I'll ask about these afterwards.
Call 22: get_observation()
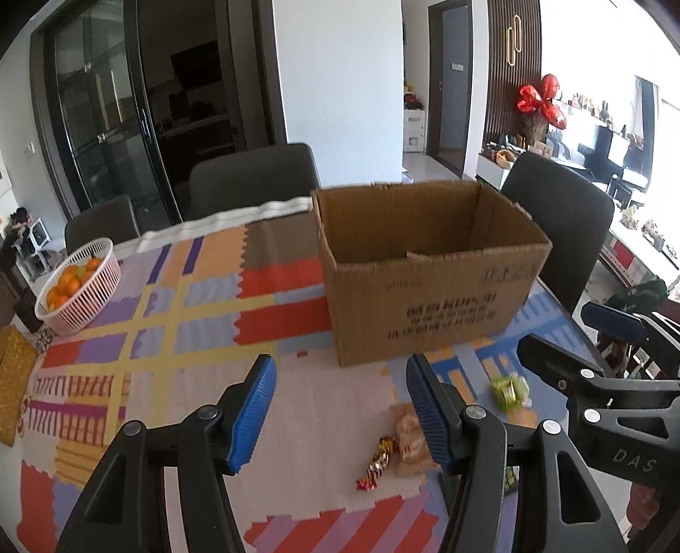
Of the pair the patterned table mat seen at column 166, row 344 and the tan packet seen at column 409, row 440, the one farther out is the patterned table mat.
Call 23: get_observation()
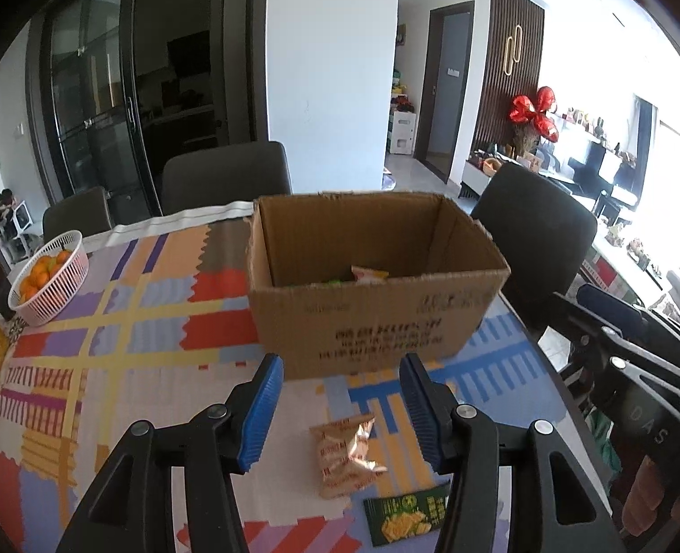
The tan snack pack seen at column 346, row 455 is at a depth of 199 mm.
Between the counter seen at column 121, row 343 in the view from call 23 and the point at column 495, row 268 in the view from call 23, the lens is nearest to the point at column 495, row 268 in the view from call 23.
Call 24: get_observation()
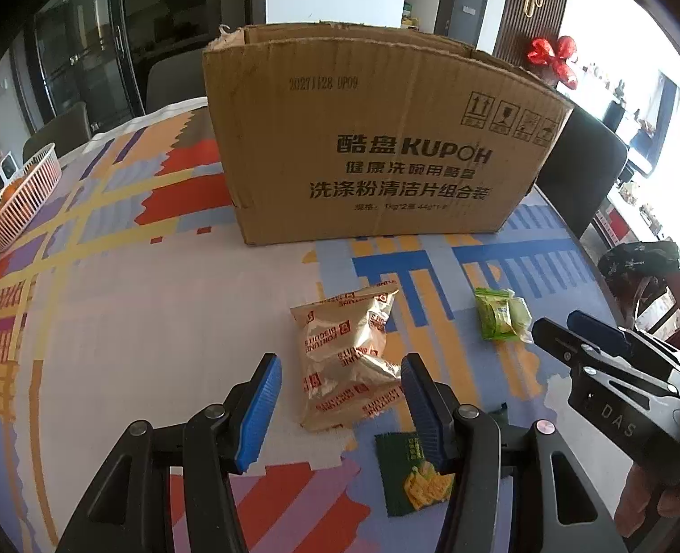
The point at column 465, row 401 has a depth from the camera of 150 mm.
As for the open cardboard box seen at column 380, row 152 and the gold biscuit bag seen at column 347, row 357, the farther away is the open cardboard box.
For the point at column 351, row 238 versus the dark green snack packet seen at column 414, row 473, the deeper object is the point at column 351, row 238.
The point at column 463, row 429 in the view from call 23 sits 66 mm from the camera.
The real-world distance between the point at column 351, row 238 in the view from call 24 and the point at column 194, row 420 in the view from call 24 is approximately 178 mm.
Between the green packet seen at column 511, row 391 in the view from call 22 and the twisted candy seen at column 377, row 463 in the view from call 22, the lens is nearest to the twisted candy.
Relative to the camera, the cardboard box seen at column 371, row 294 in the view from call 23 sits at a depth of 206 mm.
